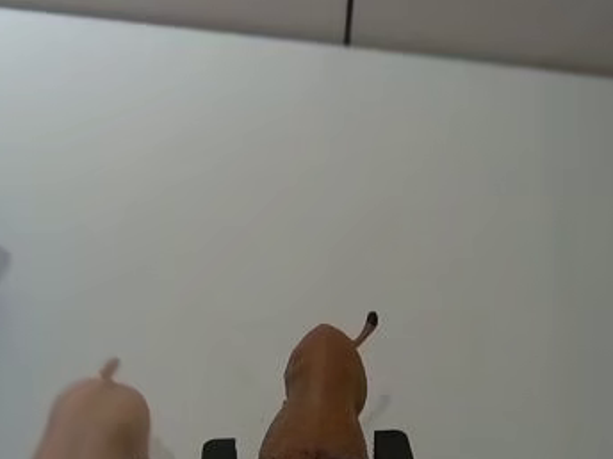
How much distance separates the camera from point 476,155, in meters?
About 0.403m.

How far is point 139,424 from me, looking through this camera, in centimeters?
Its depth is about 21.0cm.

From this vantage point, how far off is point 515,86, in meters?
Somewhere near 0.468m.

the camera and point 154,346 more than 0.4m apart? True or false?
false

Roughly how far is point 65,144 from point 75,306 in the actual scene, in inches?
That's roughly 5.1in.

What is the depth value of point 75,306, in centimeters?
Maybe 29.7cm.

